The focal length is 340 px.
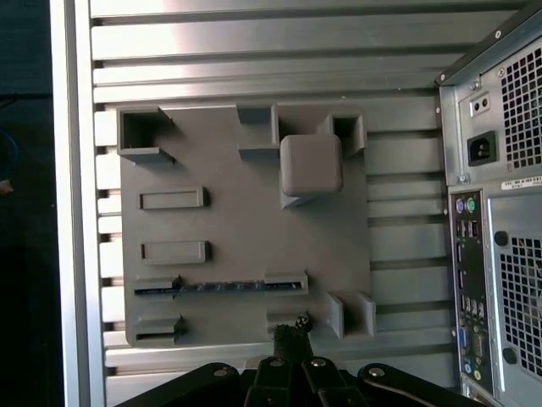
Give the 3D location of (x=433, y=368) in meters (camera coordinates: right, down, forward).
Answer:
(0.149, 0.146, 0.303)

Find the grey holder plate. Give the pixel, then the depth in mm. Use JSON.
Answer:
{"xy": [237, 221], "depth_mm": 296}

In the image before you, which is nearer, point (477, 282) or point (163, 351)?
point (477, 282)

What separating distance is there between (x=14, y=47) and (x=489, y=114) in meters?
1.425

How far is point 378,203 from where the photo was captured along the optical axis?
1.007 ft

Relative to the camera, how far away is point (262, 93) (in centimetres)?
30.7

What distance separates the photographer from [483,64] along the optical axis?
0.838 feet

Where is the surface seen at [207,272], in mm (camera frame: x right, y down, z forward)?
(-55, 56, 294)

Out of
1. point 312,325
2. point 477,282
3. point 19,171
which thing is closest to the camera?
point 477,282

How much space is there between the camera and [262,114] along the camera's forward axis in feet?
0.907

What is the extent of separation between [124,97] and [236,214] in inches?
5.83

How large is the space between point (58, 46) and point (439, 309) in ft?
1.392

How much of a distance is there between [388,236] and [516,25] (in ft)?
0.583

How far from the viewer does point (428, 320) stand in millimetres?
304

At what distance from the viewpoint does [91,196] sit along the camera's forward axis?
300 mm

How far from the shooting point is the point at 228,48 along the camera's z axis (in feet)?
1.010

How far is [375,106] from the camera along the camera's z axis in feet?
1.015

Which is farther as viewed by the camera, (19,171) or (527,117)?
(19,171)
